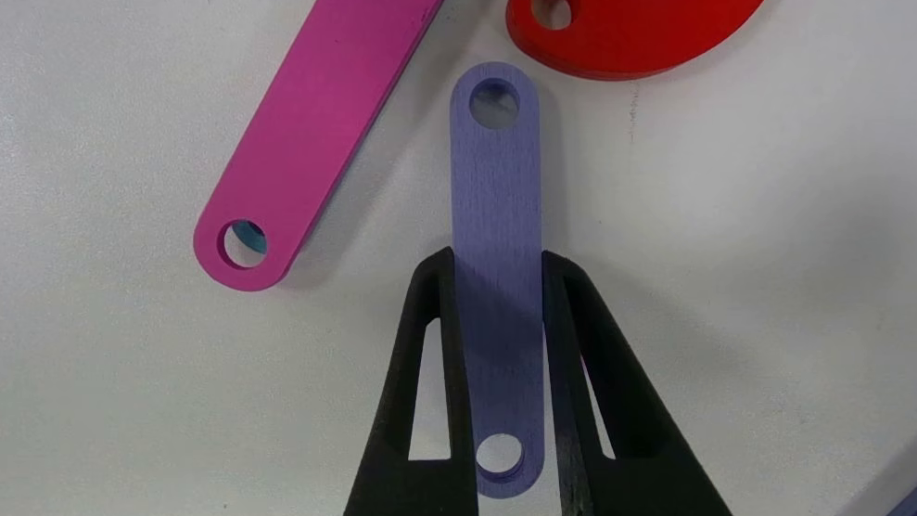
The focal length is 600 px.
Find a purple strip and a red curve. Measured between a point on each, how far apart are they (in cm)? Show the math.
Purple strip: at (496, 242), depth ≈ 11.4 cm
Red curve: at (654, 19), depth ≈ 12.0 cm
Gap in the image plane ≈ 5.6 cm
Depth gap = 12.0 − 11.4 = 0.6 cm
Straight-line distance = √(gap in the image plane² + depth gap²) = √(5.6² + 0.6²) = 5.6 cm
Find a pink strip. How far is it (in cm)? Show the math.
Pixel: (321, 122)
Opposite edges: (270, 83), (364, 137)
Size in pixels = √((364 − 270)² + (137 − 83)²) = 108 px
Physical size ≈ 2.0 cm
Distance = focal length × physical size / size in pixels = 600 × 2.0 / 108 = 11.1 cm
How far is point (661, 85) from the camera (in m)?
0.128
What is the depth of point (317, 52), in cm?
11.3
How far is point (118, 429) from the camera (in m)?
0.132
